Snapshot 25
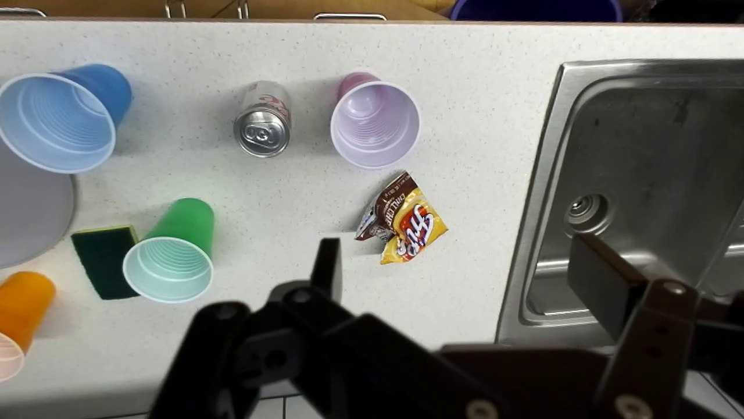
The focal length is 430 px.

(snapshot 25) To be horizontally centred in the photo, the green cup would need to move right.
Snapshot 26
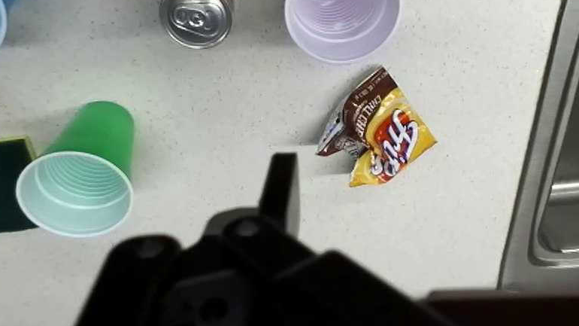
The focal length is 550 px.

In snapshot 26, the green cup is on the left.
